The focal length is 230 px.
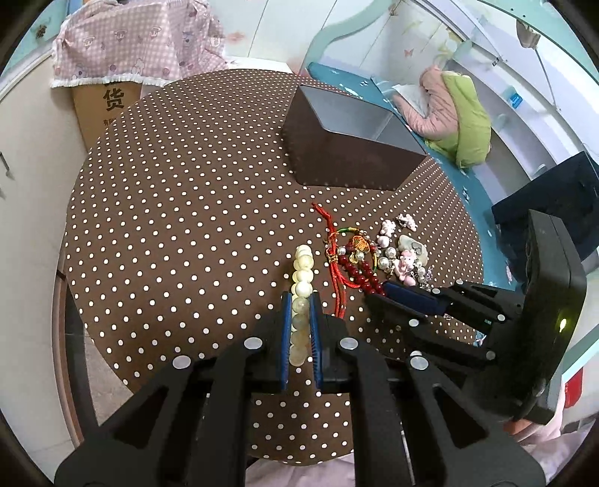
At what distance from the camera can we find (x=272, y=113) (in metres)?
0.28

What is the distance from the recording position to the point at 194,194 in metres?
0.18

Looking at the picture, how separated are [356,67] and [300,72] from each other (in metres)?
0.43

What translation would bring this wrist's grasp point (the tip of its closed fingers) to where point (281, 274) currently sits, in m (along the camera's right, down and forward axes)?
(-0.013, -0.010, 0.041)

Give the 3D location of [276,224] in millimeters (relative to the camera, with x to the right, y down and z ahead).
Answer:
(-19, -14, 193)

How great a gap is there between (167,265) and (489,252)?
1249 mm

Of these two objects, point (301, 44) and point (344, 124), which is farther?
point (301, 44)

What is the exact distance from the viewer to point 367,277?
19.3 cm

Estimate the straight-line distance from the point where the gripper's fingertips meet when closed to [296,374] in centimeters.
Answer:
5.6

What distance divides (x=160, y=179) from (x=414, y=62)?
2.02 meters

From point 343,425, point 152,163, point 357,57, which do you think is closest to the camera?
point 343,425

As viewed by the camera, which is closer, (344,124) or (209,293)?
(209,293)

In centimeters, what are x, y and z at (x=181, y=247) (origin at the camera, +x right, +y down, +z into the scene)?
(-8.7, 0.5, 15.5)

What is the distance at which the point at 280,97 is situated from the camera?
0.31 m

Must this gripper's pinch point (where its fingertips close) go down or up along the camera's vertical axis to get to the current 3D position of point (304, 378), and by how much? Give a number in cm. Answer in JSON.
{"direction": "down", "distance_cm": 6.0}

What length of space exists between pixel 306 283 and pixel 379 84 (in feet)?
5.96

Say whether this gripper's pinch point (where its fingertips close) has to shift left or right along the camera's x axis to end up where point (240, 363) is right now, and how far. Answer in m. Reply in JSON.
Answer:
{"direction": "left", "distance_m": 0.019}

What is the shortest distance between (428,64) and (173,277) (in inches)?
85.30

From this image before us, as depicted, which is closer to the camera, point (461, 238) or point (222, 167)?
point (222, 167)

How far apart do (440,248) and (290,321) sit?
247 millimetres

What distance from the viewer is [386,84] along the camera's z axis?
1.35 metres

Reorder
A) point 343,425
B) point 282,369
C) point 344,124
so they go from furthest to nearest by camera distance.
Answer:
point 344,124 > point 343,425 > point 282,369

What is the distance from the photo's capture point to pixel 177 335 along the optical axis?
0.12m

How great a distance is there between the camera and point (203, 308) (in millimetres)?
140

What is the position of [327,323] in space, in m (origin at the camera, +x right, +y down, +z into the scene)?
(0.012, 0.034, 0.091)

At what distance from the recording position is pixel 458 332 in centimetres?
20.2

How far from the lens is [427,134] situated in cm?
109.7
